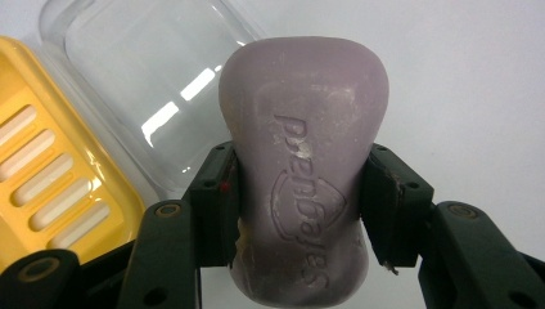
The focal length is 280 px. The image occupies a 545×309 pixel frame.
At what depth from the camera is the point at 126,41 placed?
16.6 cm

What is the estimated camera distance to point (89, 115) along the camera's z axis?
16.5 cm

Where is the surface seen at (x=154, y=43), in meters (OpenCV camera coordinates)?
(-0.070, -0.067, 0.166)

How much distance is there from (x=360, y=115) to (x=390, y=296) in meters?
0.134

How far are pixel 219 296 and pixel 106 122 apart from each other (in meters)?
0.123

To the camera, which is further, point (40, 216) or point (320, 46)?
point (40, 216)

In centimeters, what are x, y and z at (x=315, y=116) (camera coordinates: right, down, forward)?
(1.2, -1.0, 7.5)

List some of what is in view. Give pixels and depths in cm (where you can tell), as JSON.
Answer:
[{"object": "clear lid", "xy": [151, 84]}, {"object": "soap bar", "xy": [305, 174], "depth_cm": 8.0}, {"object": "yellow dish", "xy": [57, 174], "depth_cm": 15.7}]

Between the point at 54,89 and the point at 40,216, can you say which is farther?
the point at 40,216

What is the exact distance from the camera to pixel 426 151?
0.163 metres

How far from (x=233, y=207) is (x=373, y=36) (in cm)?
13.8

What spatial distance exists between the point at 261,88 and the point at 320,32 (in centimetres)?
10.9

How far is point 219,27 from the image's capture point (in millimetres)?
165

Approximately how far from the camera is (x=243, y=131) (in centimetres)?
8.0

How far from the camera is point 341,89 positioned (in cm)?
7.3

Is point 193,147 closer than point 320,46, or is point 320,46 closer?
point 320,46

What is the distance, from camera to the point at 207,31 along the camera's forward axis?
16.5cm

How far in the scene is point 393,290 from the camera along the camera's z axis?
0.162 m
